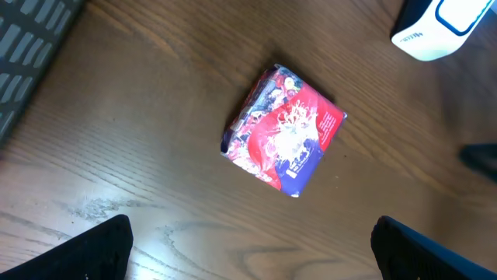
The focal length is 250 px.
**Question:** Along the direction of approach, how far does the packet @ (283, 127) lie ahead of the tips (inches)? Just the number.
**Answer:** 8.1

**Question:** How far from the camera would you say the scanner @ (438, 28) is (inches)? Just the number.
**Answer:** 14.1

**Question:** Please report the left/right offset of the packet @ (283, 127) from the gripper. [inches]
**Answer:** 1.6 right

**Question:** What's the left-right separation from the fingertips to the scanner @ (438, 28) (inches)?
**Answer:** 10.7 right

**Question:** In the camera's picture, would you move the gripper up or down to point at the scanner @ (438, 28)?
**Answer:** up

